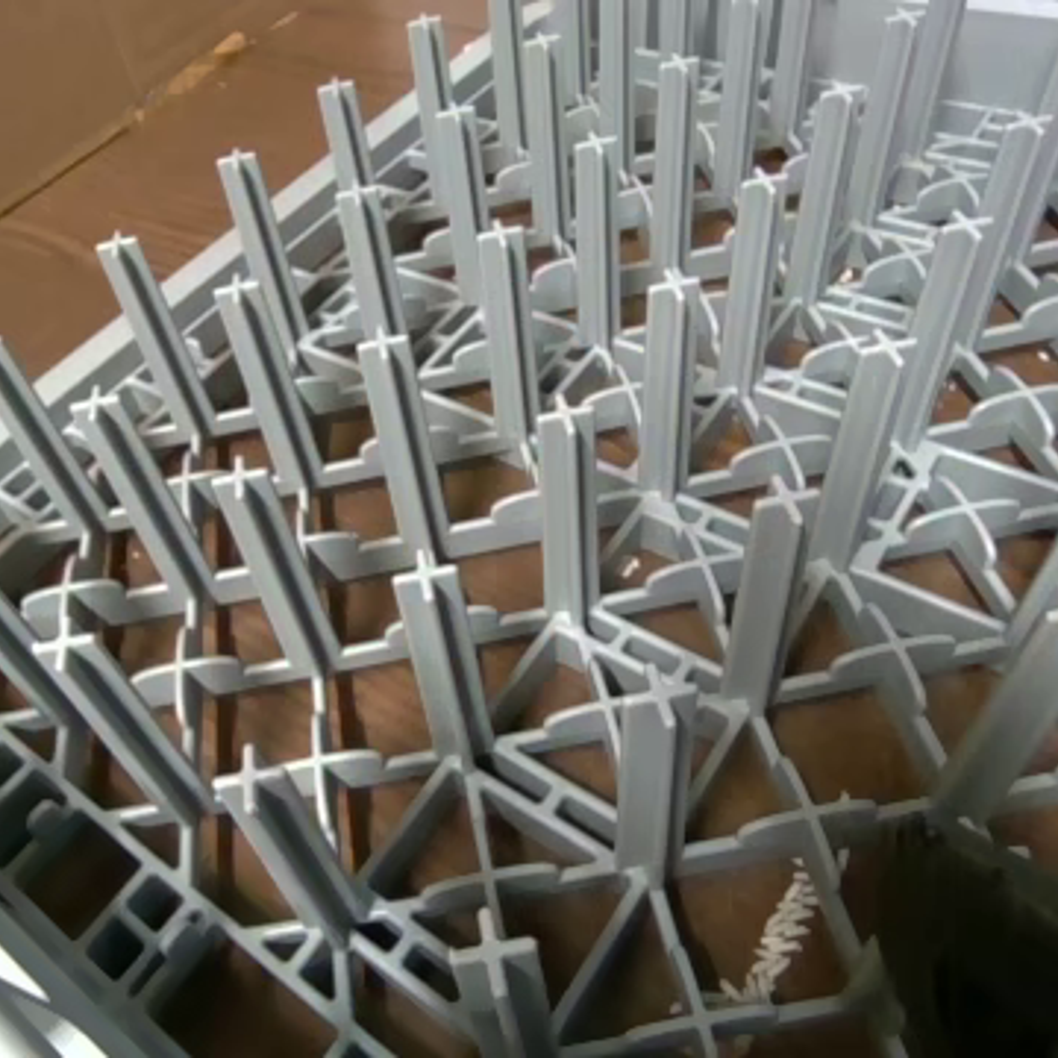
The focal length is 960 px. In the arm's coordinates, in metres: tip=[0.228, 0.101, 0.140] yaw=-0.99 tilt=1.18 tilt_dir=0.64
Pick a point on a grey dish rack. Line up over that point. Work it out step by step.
Grey dish rack: at (639, 530)
Spot straight below the gripper: below the image
Gap right in the image ≈ 0.050 m
Gap up in the image ≈ 0.153 m
Image right, in the arm's axes = (cos(yaw), sin(yaw)) = (cos(-0.99), sin(-0.99)) = (0.549, -0.836)
Image up, in the arm's axes = (-sin(yaw), cos(yaw)) = (0.836, 0.549)
Move = gap right × image right + gap up × image up = 0.050 × (0.549, -0.836) + 0.153 × (0.836, 0.549) = (0.155, 0.042) m
New position = tip + move = (0.228, 0.101) + (0.155, 0.042) = (0.383, 0.143) m
Distance to move = √(0.155² + 0.042²) = 0.161 m
Lined up to begin with (within 0.02 m)? 0.161 ≥ 0.02, so no
